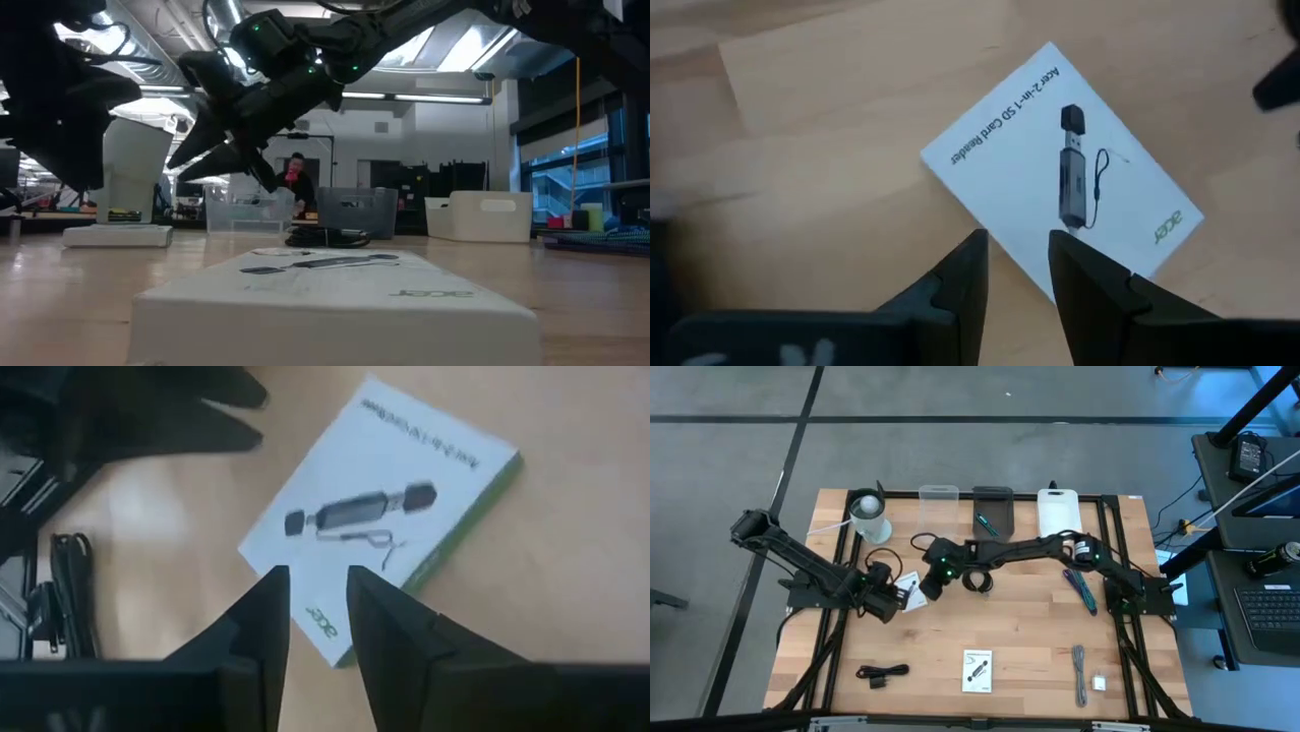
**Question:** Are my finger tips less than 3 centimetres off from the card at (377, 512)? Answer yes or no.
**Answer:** No

